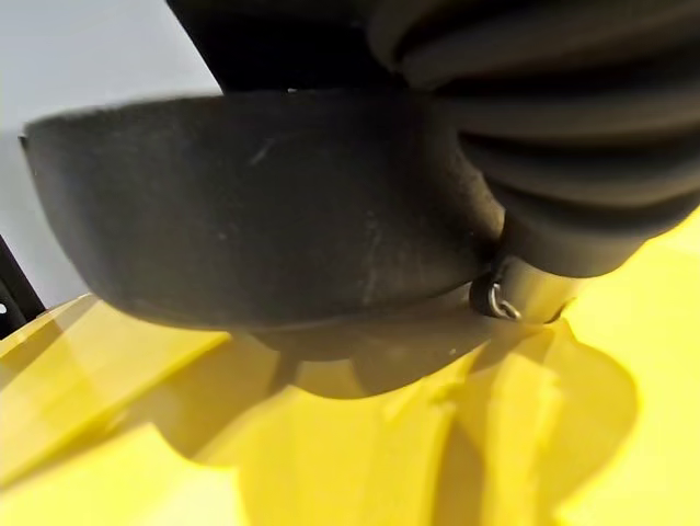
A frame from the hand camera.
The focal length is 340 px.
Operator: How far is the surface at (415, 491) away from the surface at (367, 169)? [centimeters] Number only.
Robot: 7.3
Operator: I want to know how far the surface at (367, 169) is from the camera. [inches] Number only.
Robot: 3.0
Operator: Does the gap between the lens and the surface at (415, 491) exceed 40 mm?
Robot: yes
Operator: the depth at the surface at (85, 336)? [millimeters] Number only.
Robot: 165
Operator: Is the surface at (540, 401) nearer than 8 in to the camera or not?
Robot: yes
